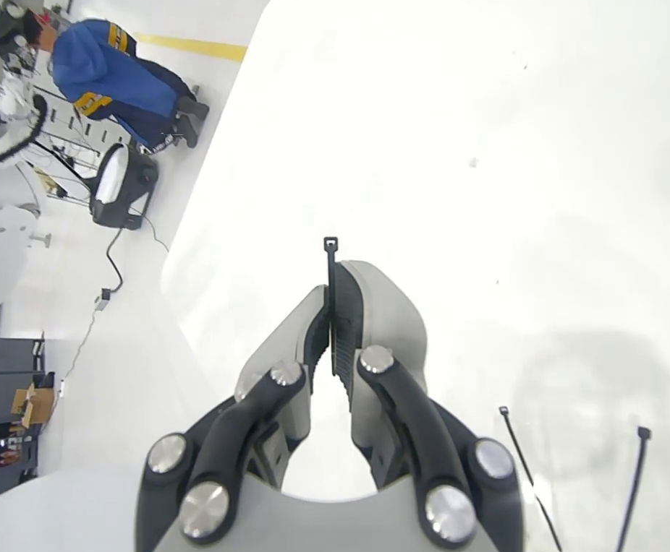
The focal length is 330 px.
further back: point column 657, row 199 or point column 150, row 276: point column 150, row 276
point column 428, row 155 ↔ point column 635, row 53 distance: 14.4 centimetres
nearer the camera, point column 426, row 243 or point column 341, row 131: point column 426, row 243
